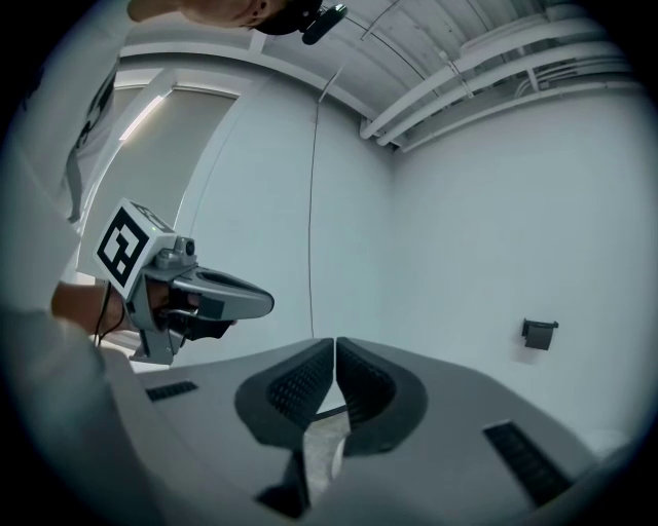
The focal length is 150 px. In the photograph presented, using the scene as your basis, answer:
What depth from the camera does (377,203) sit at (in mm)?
1284

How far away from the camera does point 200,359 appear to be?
0.598 meters

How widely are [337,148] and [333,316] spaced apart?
4.243ft

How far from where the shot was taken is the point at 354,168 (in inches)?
45.60

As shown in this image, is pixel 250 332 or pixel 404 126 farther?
pixel 404 126

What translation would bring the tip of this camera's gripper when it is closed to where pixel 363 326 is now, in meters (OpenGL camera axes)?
(0.255, -0.460, -1.064)

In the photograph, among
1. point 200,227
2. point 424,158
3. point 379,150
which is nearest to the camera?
point 200,227

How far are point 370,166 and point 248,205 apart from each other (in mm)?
1100

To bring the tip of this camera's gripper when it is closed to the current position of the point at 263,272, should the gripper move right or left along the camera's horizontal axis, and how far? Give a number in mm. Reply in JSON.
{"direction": "left", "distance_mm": 370}

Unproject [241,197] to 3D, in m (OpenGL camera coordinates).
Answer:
(-0.505, 0.356, -0.750)

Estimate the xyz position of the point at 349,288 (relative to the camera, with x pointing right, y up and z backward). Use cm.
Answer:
(12.0, -18.9, -110.0)

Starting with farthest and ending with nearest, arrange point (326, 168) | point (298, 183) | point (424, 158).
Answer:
point (424, 158)
point (326, 168)
point (298, 183)

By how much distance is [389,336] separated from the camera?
1196 mm

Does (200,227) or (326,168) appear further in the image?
(326,168)

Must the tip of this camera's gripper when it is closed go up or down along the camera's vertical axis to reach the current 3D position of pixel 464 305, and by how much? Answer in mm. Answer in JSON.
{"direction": "down", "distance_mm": 215}

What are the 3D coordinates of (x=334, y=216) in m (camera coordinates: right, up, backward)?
(0.016, 0.318, -1.049)

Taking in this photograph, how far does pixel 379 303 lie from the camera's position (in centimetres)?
127.4

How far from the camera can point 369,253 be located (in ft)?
3.983

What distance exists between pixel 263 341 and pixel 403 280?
3.598ft

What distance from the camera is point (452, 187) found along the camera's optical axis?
91.2cm

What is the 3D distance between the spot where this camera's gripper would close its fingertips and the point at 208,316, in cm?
11.8

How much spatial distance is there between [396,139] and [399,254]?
1.098 metres

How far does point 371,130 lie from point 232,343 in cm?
185.0

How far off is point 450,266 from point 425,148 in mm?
1130

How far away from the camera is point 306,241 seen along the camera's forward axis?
3.092 ft

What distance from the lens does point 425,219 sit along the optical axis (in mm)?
1106

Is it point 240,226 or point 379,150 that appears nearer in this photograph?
point 240,226
